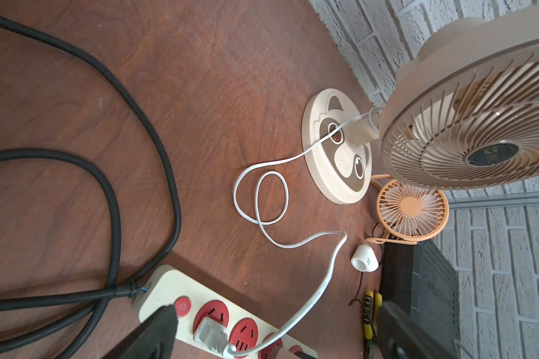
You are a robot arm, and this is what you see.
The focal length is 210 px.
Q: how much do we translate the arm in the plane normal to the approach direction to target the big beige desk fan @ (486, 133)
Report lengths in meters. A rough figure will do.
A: right by 0.23 meters, up by 0.04 meters
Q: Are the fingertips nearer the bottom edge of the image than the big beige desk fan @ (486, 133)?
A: yes
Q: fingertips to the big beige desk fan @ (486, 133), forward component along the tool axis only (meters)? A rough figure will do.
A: 0.17 meters
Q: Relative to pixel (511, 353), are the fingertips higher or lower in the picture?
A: higher
